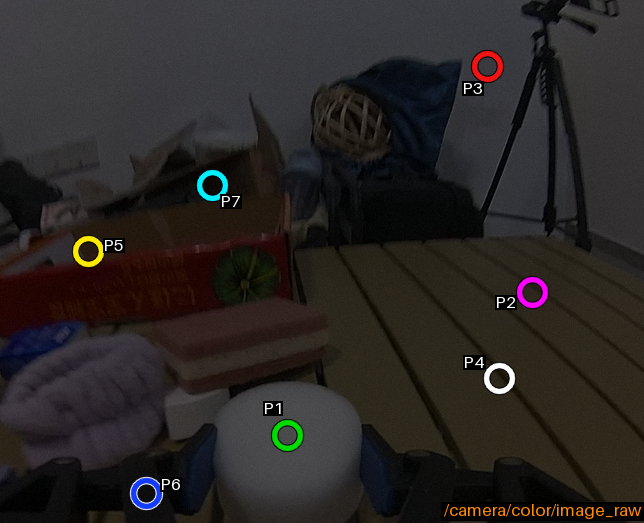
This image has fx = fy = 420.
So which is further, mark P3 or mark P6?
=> Mark P3 lies farther out.
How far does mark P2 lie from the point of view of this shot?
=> 39.6 cm from the camera.
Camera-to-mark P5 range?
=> Approximately 57.5 cm.
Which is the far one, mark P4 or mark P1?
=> Mark P4 is the farther one.
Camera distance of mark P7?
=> It's roughly 73.6 cm from the lens.
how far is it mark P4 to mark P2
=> ~17.8 cm
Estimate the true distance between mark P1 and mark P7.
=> About 67.6 cm.
